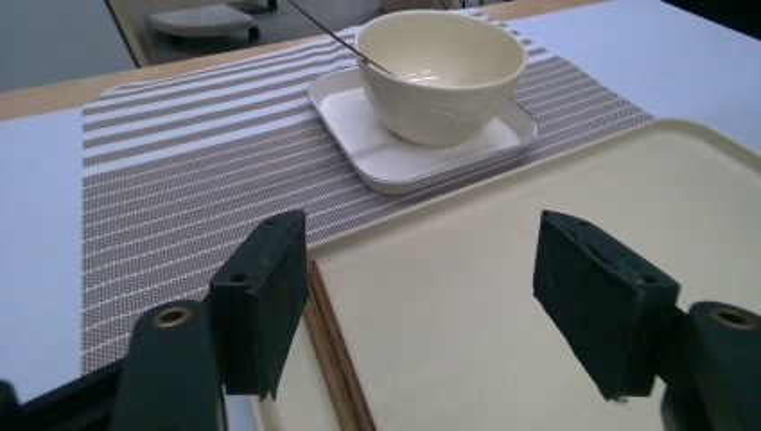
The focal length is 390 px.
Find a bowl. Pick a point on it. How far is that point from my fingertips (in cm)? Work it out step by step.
Where the fingertips would meet: at (414, 241), depth ≈ 11.4 cm
Bowl: at (453, 58), depth ≈ 32.1 cm
Forward = object depth - fingertip depth = 32.1 - 11.4 = 20.7 cm
Right of the fingertips ≈ 5.0 cm
Down from the fingertips ≈ -13.7 cm
Total distance = √(forward² + right² + down²) = √(20.7² + 5.0² + (-13.7)²) = 25.3 cm
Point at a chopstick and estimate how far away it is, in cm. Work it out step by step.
Pixel: (340, 372)
Opposite edges: (316, 354), (345, 344)
Apparent size = √((345 - 316)² + (354 - 344)²) = 31 px
Physical size ≈ 1.4 cm
Depth = focal length × physical size / apparent size = 390 × 1.4 / 31 = 17.6 cm
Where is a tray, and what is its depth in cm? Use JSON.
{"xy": [401, 166], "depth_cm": 28.3}
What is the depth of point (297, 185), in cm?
27.0
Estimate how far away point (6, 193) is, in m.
0.26
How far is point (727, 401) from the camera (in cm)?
4.9
